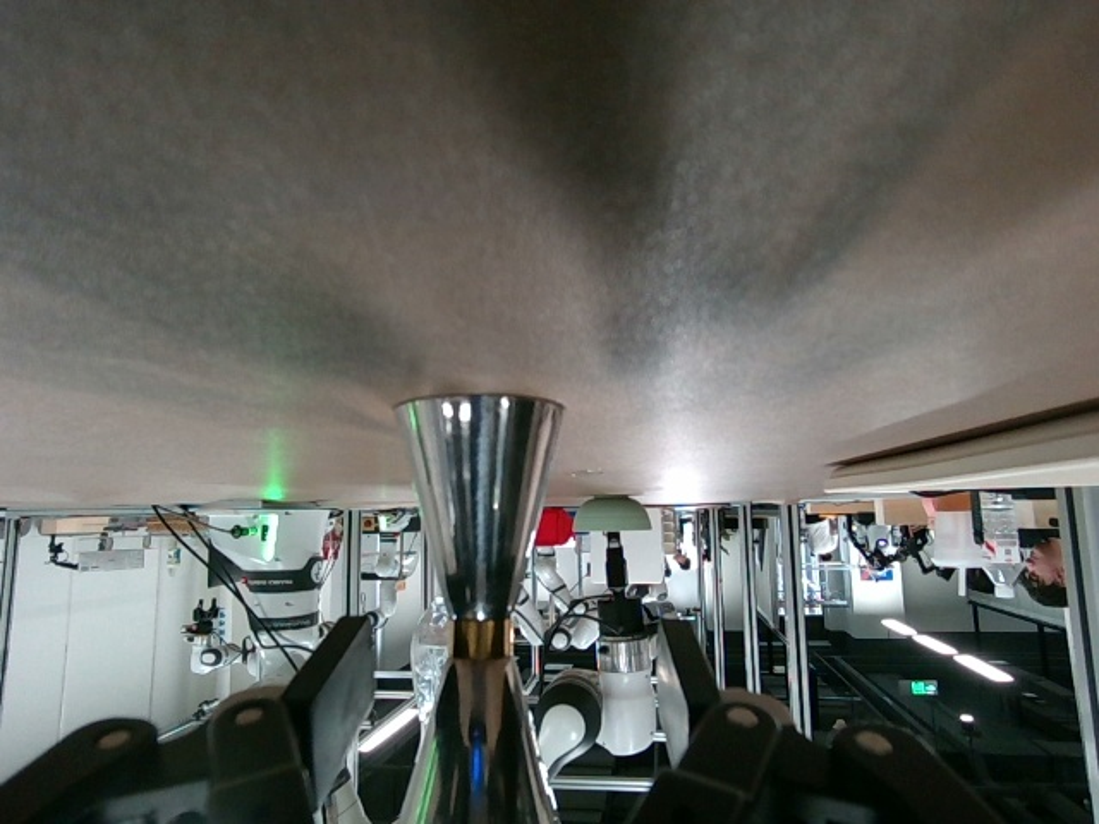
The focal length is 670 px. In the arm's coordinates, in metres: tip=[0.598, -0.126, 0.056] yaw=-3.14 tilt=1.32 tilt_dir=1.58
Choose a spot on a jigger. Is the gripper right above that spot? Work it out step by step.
Jigger: at (476, 498)
Where the gripper would land: (506, 459)
Gap right in the picture ≈ -0.005 m
Gap up in the picture ≈ 0.028 m (as if seen from straight overhead; perspective puts the point's pixel below the landing spot)
Picture right, in the arm's axes = (cos(yaw), sin(yaw)) = (cos(-3.14), sin(-3.14)) = (-1.000, -0.002)
Picture up, in the arm's axes = (-sin(yaw), cos(yaw)) = (0.002, -1.000)
Move = gap right × picture right + gap up × picture up = -0.005 × (-1.000, -0.002) + 0.028 × (0.002, -1.000) = (0.005, -0.028) m
Goal = tip + move = (0.598, -0.126) + (0.005, -0.028) = (0.603, -0.154) m
Distance to move = √(0.005² + (-0.028)²) = 0.028 m
Lined up (within 0.02 m)? 0.028 ≥ 0.02, so no
